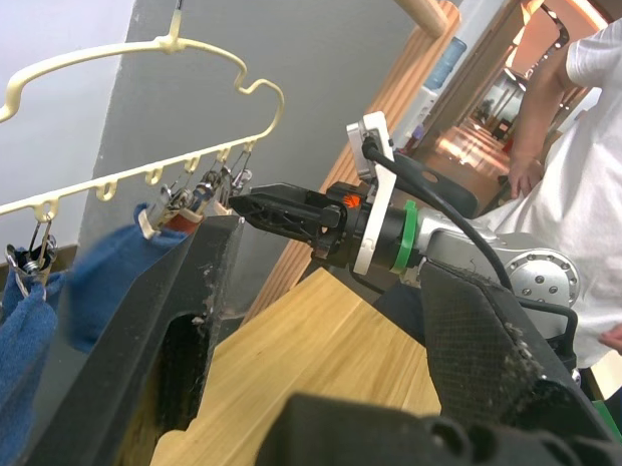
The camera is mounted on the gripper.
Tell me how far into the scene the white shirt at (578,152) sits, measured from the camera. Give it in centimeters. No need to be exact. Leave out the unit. 73
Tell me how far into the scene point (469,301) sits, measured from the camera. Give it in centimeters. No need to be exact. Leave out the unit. 8
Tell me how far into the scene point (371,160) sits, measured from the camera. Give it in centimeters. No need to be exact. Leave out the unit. 25
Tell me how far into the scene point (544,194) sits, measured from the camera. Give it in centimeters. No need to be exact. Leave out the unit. 75
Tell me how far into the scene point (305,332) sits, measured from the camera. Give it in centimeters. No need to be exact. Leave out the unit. 58
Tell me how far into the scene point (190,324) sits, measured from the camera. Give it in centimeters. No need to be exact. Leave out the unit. 6
